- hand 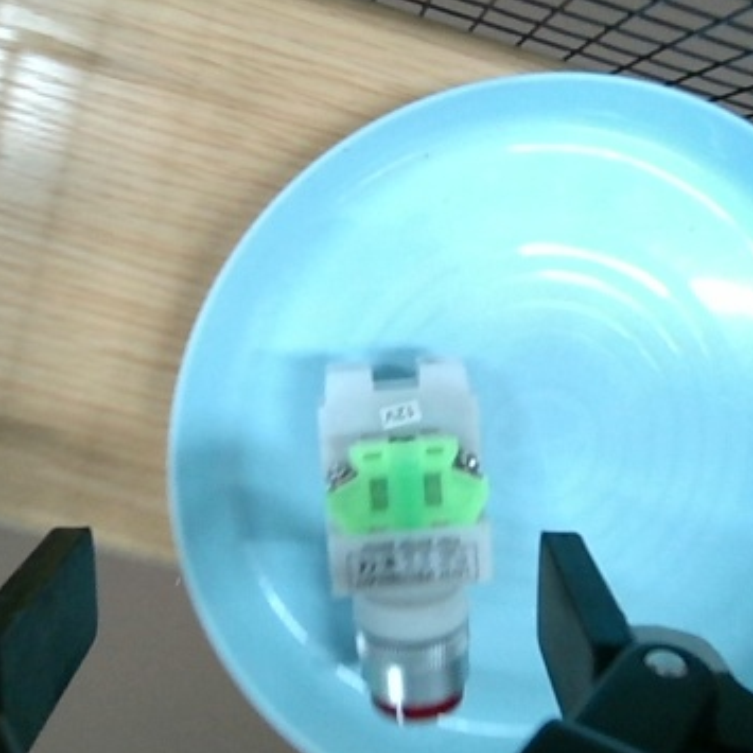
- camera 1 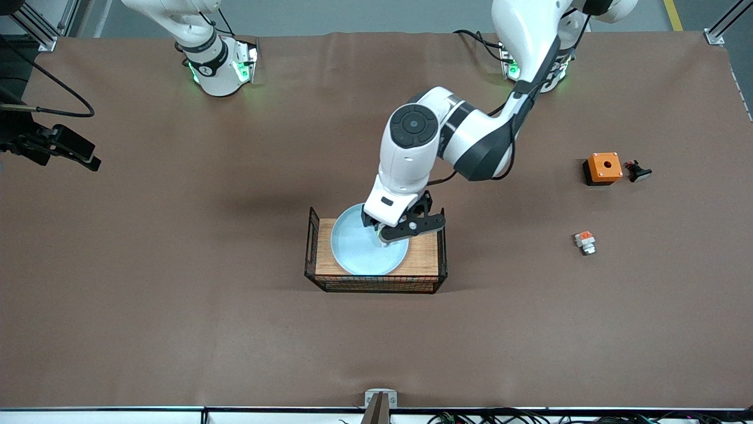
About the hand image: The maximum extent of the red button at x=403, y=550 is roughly 8.6cm.
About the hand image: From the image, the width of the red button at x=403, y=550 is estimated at 3.6cm.
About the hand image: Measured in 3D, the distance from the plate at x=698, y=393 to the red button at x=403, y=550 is 8.8cm.
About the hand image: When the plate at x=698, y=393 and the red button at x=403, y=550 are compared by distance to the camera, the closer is the red button.
